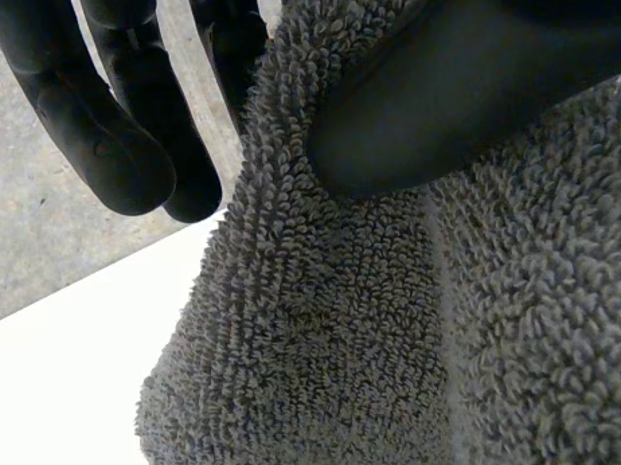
How far into the scene is the spot at pixel column 70, row 265, counting from the camera?

593mm.

Work out how far the spot at pixel column 28, row 276 is from the camera's viewpoint.

576mm.

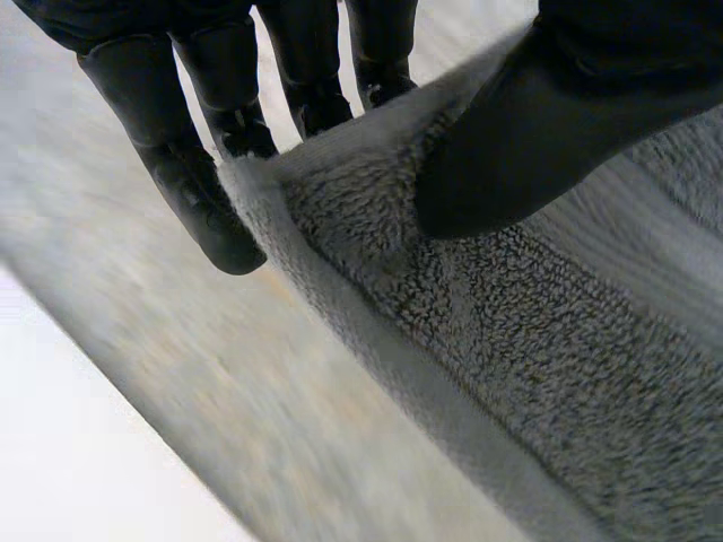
How far into the scene is the spot at pixel column 468, row 506, counting from the camera?

468mm.

Work out how far the spot at pixel column 134, row 169 is from the camera's viewpoint.

579mm.

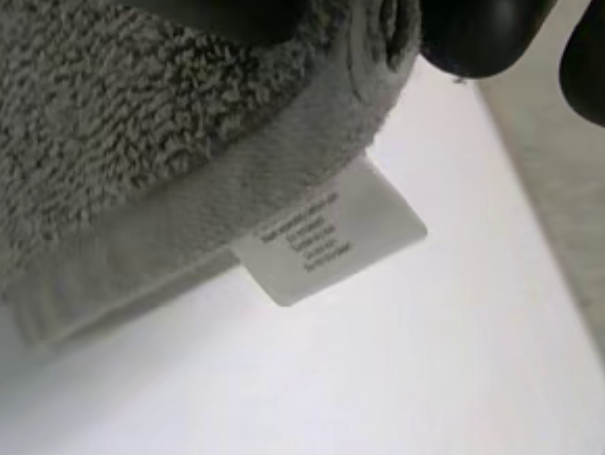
How far into the scene is the spot at pixel column 288, row 366, counting from the camera?

413mm.

Work out how far the spot at pixel column 572, row 380 is from the camera's viewpoint.

677mm.

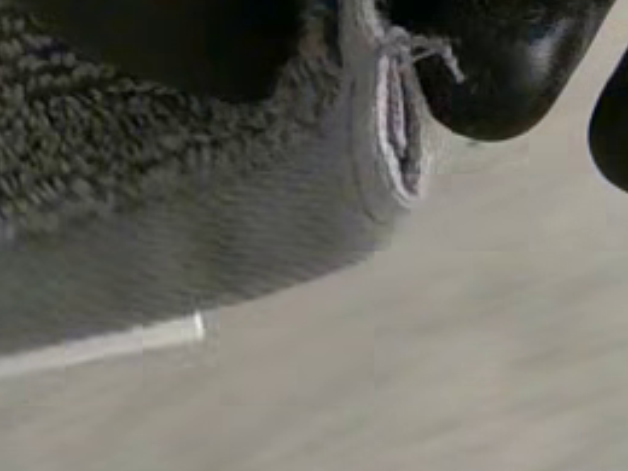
How far into the scene is the spot at pixel column 117, row 380, counting from the camera?

520mm.

Work out how far the spot at pixel column 595, row 344 is from the camera's viewpoint.

571mm.

